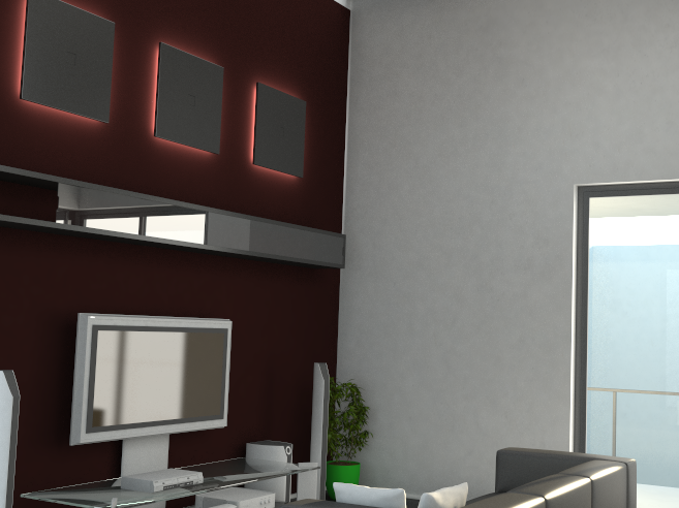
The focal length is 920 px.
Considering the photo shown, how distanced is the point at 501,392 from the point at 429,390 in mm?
681

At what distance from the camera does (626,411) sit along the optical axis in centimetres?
714

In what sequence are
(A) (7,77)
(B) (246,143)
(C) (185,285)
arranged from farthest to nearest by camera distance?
(B) (246,143), (C) (185,285), (A) (7,77)

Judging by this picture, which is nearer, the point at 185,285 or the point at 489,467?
the point at 185,285

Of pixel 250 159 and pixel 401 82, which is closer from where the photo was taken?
pixel 250 159

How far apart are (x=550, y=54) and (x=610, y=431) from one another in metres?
3.17

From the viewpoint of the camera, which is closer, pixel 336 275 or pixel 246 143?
pixel 246 143

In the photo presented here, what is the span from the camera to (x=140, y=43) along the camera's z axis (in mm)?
6467

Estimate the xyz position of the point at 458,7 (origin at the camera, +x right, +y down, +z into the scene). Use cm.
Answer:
(107, -222, 817)

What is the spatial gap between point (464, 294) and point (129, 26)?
3492 mm

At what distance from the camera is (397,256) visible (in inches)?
326

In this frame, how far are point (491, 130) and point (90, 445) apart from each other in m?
4.14

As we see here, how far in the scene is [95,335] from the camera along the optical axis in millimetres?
5846

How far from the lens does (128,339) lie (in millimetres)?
6079

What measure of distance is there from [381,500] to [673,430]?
3717mm

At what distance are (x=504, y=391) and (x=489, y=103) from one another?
8.17ft

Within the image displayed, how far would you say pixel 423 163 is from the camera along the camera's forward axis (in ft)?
27.0

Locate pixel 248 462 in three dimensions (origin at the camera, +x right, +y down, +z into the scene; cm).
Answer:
(-68, 157, 700)

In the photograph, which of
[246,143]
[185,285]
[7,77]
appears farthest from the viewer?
[246,143]

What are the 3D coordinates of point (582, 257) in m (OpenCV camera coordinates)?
(2.01, 0.03, 7.45)

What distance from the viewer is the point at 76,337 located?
580cm

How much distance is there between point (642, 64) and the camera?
7214 millimetres

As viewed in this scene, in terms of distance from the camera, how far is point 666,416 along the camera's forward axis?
6971 mm
